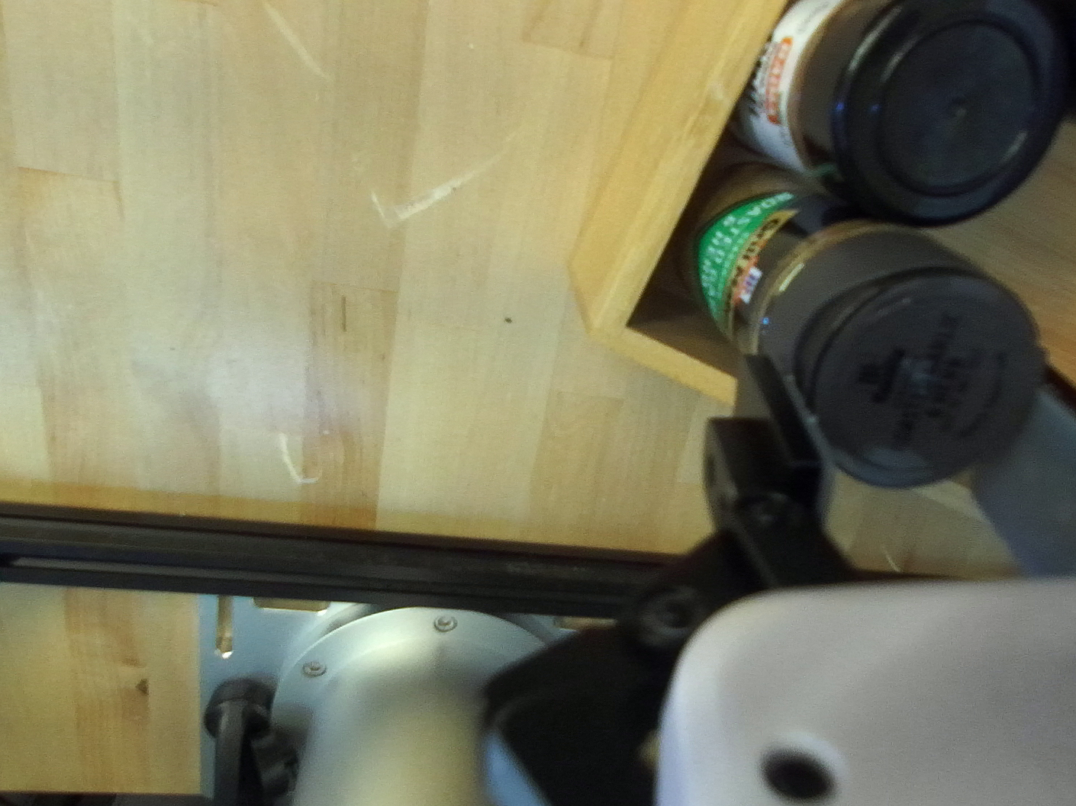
For a two-finger grasp, how wide is the dark-lidded jar located at (893, 332)?
1: 0.4 cm 2: 0.8 cm 3: 1.7 cm 4: 3.5 cm
Answer: 4: 3.5 cm
What's the depth of the dark-lidded jar located at (893, 332) in this frame?
1: 13.4 cm 2: 9.2 cm
Answer: 1: 13.4 cm
